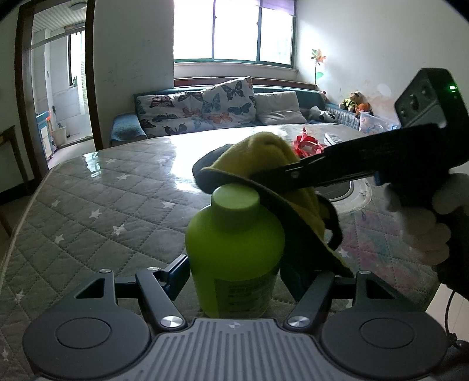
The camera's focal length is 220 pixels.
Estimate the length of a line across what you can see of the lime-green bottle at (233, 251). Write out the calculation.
Real size: about 5.7 cm
Edges: (186, 251), (283, 251)
Apparent size = 283 - 186 = 97 px
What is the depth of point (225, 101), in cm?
186.9
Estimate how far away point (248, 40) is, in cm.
243.4
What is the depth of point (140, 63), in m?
1.526
